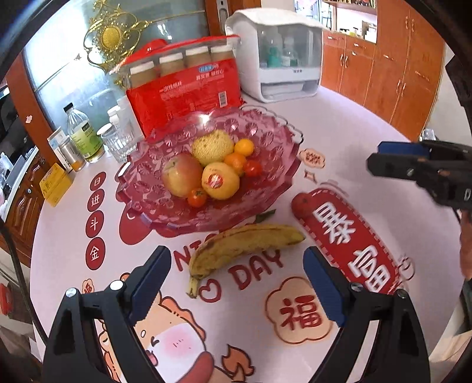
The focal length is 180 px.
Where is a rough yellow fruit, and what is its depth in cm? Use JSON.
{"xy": [212, 146], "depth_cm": 27.7}
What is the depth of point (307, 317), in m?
0.168
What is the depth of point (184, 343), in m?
0.160
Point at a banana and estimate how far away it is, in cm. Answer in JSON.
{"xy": [242, 244], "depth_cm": 20.2}
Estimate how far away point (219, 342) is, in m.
0.161
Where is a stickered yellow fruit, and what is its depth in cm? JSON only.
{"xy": [220, 181], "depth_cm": 23.8}
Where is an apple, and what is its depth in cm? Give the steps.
Location: (181, 175)
Edges: (165, 187), (200, 164)
Size in pixels = √((200 - 165)² + (187 - 164)²) = 42 px
Real size ≈ 6.1 cm
Distance = focal length × real size / size in pixels = 180 × 6.1 / 42 = 26.1 cm
